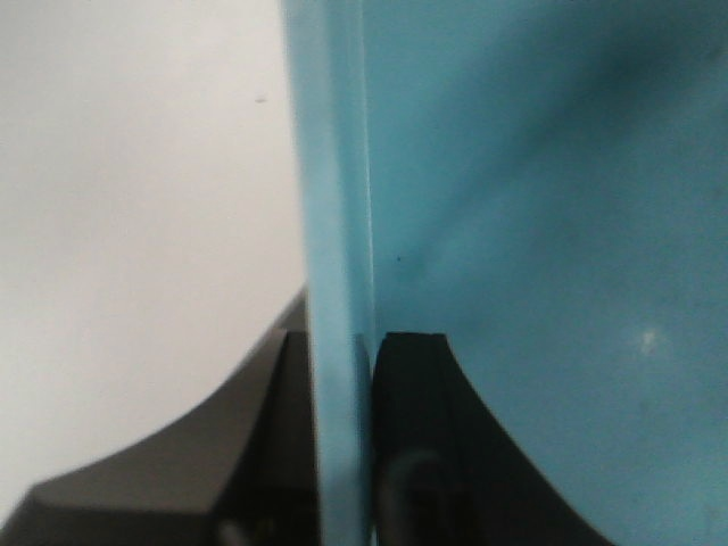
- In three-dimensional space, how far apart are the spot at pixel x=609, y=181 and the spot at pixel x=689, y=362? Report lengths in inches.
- about 2.4 inches
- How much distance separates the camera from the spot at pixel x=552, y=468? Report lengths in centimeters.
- about 18.2 centimeters
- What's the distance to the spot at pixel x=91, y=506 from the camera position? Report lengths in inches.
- about 2.0 inches
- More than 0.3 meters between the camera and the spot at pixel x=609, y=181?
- no
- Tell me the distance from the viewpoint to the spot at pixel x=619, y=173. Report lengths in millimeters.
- about 169 millimeters
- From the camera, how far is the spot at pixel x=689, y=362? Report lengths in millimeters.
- about 175 millimeters
